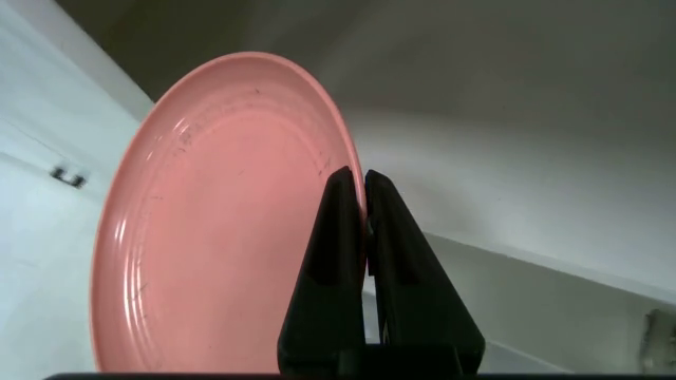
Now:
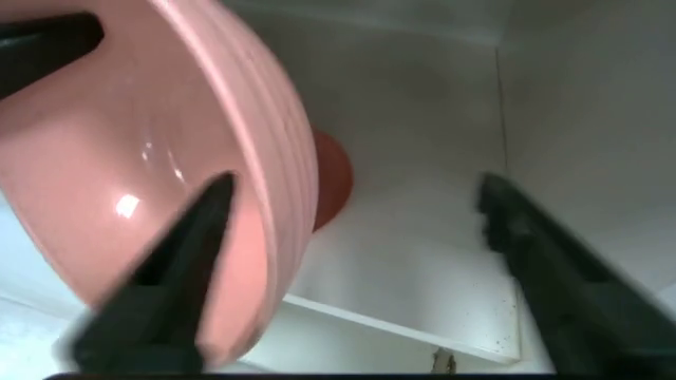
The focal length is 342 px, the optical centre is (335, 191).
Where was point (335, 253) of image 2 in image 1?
[484, 168]
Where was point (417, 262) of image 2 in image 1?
[627, 176]
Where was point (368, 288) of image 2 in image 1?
[539, 216]
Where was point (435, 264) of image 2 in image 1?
[664, 179]
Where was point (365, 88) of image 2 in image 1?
out of view
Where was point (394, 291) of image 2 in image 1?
[586, 221]
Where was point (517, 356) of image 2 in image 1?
out of view
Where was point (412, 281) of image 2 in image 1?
[618, 205]
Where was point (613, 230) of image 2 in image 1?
out of view
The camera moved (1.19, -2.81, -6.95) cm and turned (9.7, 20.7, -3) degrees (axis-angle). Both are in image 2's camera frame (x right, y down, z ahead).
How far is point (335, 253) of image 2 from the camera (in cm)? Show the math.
In image 1: (484, 168)
Lens distortion: small
With the camera's turn undone = (484, 168) rotated by (-9.7, -20.7, 3) degrees = (352, 230)
Parallax in y = 230 − 253 = -23 px
Pixels from centre = 230 − 191 = 39 px
Depth = (focal length × move down − pixels from centre × move ahead) ÷ parallax = (342 × (-2.81) − 39 × (-6.95)) ÷ (-23) = (-961.02 − (-271.05)) ÷ (-23) = -689.97 ÷ (-23) = 30.0 cm
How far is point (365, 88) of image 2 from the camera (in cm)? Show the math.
In image 1: out of view, so can't triangulate
Depth by eye ≈ 45.2 cm
